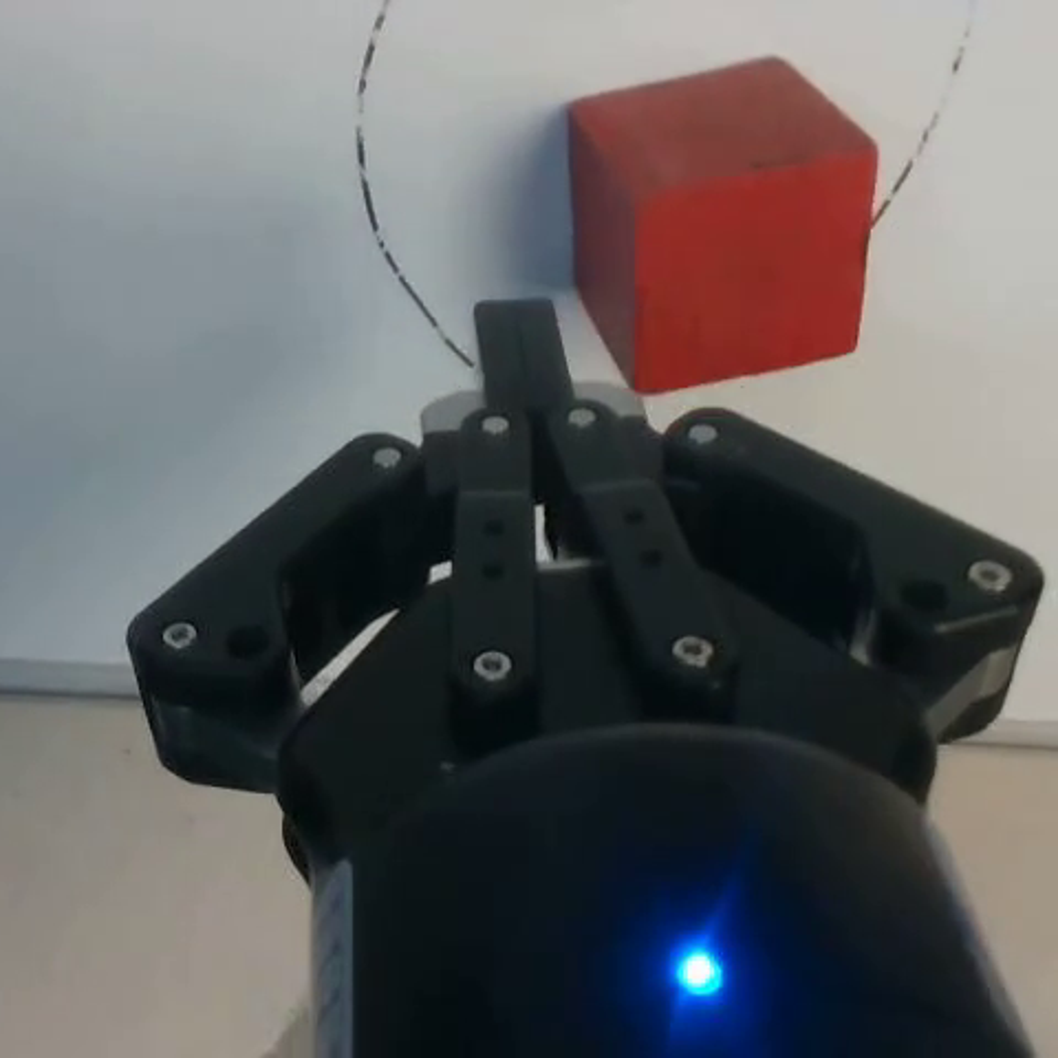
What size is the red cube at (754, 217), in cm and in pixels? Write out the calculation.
Physical size ≈ 6.7 cm
Edge pixels: (577, 251), (871, 195)
Size in pixels = √((871 - 577)² + (251 - 195)²) = 299 px
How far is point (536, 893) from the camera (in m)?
0.112
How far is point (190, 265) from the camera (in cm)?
32.1
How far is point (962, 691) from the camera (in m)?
0.160
